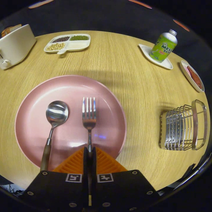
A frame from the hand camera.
Q1. How much farther from the camera is the white divided dish near (68,43) than the pink plate near (37,97)? [inches]
A1. About 3.2 inches

Q2. Along the viewing direction, how far away is the metal fork near (89,113)? [inches]
A2. About 6.5 inches

Q3. Give the depth of point (55,122) relative to the camera. [inches]
A3. About 6.1 inches

